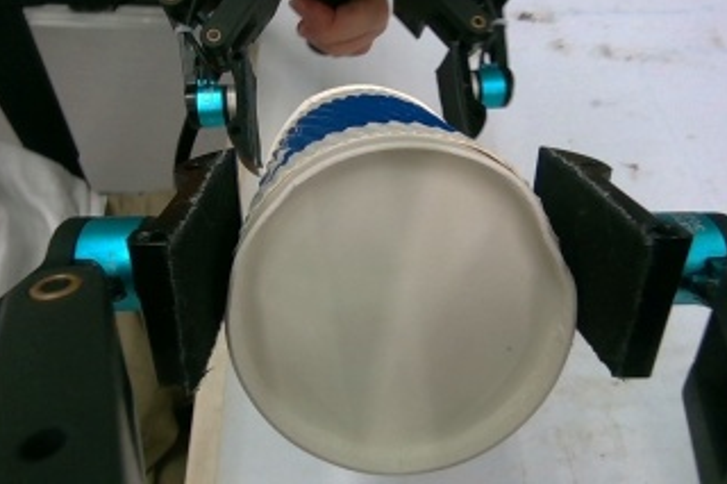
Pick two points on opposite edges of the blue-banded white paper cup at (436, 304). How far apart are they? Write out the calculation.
True span ≈ 6.2 cm
Endpoints: (244, 231), (566, 354)
Span in pixels = √((566 − 244)² + (354 − 231)²) = 345 px
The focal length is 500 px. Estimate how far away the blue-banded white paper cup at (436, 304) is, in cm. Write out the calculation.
Depth = focal length × true span / span in pixels = 500 × 6.2 / 345 = 9.0 cm
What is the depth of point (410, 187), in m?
0.082
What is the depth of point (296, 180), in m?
0.079
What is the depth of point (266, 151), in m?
0.333
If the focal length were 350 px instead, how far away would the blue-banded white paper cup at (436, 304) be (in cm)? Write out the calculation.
Depth = focal length × true span / span in pixels = 350 × 6.2 / 345 = 6.3 cm
